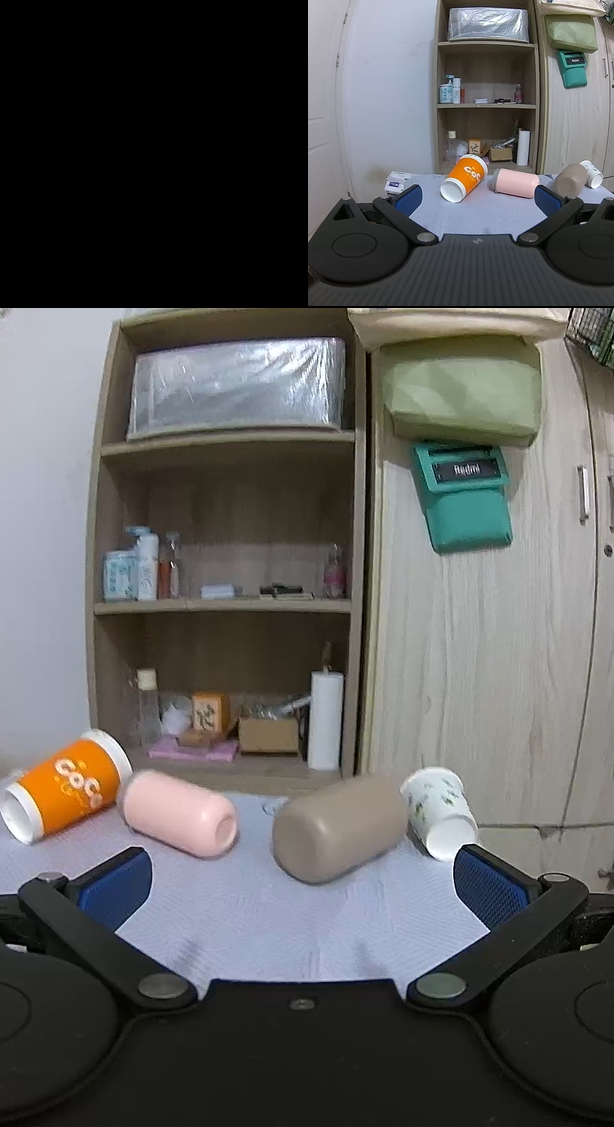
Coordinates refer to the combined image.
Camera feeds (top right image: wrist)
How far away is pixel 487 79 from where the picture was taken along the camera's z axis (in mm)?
989

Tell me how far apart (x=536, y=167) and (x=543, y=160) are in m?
0.08

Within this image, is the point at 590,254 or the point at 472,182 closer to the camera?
the point at 590,254

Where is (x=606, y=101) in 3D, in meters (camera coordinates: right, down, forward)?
(0.732, -0.257, 0.635)

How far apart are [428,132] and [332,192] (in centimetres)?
87.9

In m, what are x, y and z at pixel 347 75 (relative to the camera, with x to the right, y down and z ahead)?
(-0.923, -0.594, 1.090)

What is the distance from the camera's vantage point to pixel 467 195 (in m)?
0.42

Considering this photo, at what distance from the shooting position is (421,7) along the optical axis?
3.070 feet

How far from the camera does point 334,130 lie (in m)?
1.08

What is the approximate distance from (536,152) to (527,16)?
697mm

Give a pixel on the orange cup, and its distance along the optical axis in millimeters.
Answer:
(465, 181), 403 millimeters

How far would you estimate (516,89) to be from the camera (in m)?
0.98

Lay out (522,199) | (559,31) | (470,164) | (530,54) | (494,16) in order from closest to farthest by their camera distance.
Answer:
(522,199) < (470,164) < (559,31) < (494,16) < (530,54)

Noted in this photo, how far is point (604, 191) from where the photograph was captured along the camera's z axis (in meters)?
0.38

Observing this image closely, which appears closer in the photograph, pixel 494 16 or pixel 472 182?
pixel 472 182

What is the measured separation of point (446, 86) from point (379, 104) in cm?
65.0

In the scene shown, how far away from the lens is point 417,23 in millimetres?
976

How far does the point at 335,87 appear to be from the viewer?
1028 millimetres
